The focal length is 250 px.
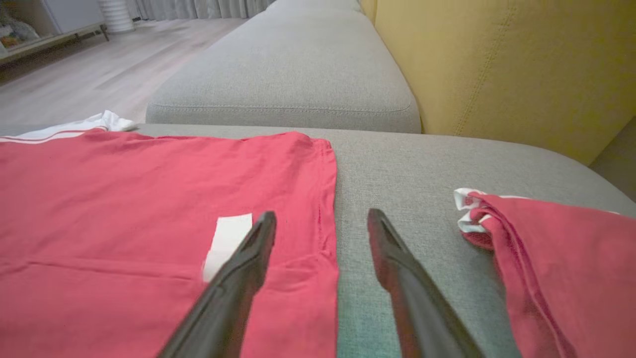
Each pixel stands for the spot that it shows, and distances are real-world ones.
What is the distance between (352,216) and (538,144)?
0.404 meters

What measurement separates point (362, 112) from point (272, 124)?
0.545 ft

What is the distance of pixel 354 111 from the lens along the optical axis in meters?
0.442

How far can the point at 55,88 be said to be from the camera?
4.625ft

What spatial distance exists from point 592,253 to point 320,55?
1.951 feet

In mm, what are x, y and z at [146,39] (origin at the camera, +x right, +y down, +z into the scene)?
(-1633, -1517, 2251)

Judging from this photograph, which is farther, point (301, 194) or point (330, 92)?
point (330, 92)

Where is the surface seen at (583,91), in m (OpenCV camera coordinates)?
(0.386, -0.157, 0.336)

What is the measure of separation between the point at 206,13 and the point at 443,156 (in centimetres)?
377.4

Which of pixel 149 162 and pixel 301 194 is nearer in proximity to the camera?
pixel 301 194

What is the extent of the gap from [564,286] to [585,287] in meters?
0.011

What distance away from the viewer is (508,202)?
0.150 m

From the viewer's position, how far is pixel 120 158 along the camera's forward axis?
0.249 metres

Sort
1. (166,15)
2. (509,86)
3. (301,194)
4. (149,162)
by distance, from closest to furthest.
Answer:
1. (301,194)
2. (149,162)
3. (509,86)
4. (166,15)

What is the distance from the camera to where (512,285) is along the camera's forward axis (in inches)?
4.64

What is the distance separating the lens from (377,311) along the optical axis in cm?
14.3

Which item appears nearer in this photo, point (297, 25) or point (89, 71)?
point (297, 25)

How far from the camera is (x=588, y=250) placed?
0.412 feet

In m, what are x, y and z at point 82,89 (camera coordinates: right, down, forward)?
(-1.405, -0.653, 1.394)

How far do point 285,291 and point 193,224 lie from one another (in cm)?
9.1

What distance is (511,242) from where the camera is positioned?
5.04 inches

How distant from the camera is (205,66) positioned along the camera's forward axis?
1.736 ft

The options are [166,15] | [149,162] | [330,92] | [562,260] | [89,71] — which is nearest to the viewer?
[562,260]
